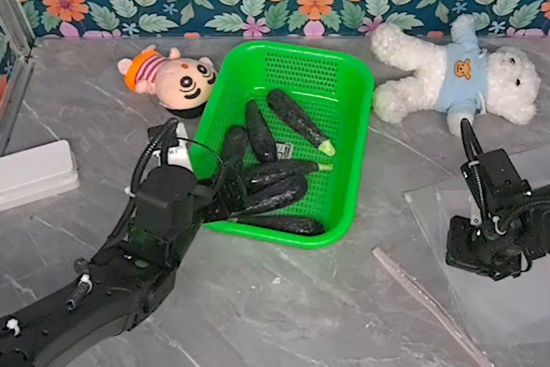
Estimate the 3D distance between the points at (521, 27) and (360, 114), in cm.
47.6
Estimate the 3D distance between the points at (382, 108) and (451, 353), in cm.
39.3
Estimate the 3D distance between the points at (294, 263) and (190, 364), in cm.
20.6
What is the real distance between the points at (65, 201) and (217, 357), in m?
0.361
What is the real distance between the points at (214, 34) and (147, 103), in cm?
22.7
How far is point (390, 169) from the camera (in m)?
1.039
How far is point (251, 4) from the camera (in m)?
1.195
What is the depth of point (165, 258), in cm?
67.7
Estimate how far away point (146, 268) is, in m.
0.660
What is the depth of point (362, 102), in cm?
101.9
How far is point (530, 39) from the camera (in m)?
1.247
